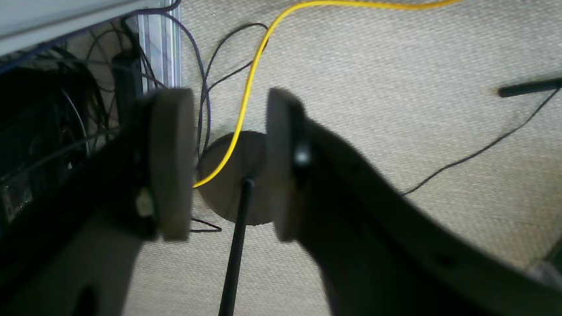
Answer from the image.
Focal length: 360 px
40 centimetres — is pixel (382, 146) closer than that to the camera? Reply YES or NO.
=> NO
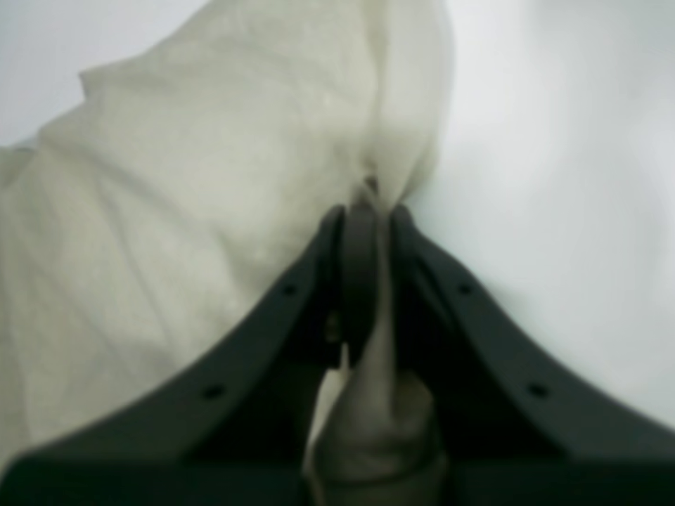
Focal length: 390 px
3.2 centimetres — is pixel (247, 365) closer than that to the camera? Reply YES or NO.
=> NO
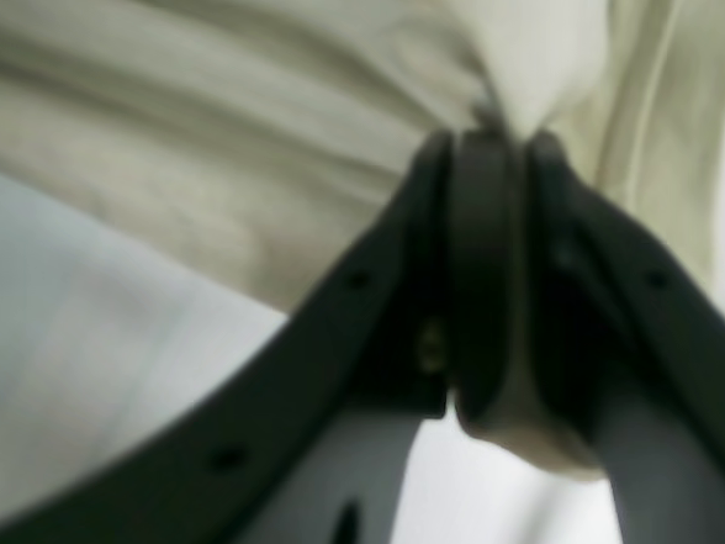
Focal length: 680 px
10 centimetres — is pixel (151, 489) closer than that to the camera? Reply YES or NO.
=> YES
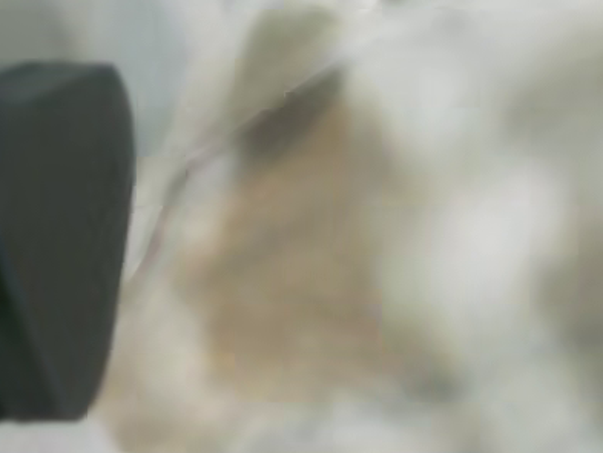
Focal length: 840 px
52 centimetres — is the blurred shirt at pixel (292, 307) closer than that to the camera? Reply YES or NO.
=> YES
